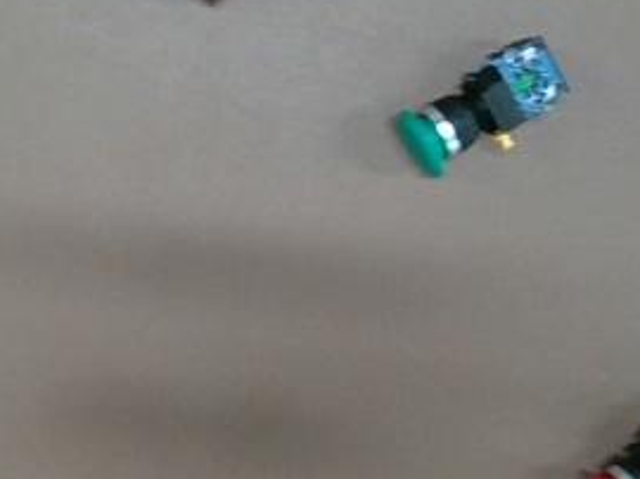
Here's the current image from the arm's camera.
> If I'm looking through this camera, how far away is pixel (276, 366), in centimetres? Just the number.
51.0
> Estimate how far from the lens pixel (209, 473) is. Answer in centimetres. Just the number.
51.5
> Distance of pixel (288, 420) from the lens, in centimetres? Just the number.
51.5
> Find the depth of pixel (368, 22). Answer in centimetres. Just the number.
48.7
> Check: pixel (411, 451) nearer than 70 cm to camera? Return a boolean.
True
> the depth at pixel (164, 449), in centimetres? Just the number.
51.1
